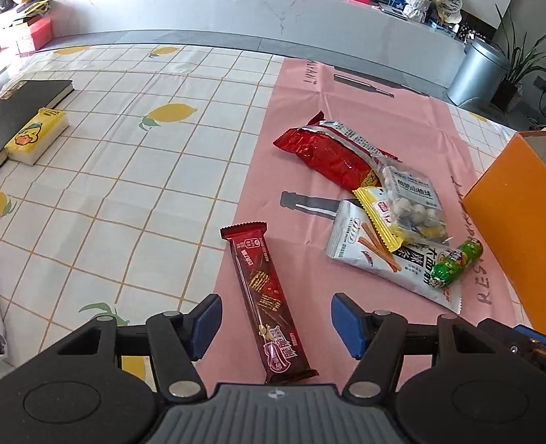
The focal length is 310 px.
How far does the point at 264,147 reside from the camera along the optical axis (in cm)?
31.1

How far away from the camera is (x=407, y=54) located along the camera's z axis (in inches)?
54.47

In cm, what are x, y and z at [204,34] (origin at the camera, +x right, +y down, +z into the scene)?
(-37.0, -101.0, 139.4)

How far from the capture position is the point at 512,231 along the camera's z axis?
0.816 feet

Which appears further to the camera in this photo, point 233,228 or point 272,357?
point 233,228

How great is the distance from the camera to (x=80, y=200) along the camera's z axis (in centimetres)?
24.2

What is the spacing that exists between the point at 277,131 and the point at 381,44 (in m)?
1.472

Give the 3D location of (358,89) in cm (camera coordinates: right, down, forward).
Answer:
(12.7, -19.9, 41.6)

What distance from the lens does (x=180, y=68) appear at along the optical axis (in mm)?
390

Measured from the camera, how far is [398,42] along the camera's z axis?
1.343 metres

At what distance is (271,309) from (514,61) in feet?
7.006

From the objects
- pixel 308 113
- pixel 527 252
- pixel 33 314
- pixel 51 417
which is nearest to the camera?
pixel 51 417

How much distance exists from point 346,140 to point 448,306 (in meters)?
0.190

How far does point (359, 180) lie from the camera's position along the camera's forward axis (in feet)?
0.915

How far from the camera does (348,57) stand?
1.447 meters

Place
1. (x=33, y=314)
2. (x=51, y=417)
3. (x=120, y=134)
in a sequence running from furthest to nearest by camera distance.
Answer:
(x=120, y=134) → (x=33, y=314) → (x=51, y=417)

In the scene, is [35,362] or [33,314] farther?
[33,314]

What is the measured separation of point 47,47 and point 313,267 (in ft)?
6.933

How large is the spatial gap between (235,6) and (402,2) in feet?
3.085

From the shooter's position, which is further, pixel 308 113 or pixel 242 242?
pixel 308 113

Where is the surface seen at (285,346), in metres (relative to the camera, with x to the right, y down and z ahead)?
(0.008, 0.080, 0.185)

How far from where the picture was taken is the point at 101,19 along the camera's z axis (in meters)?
1.302

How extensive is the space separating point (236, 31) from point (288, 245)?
5.188 ft
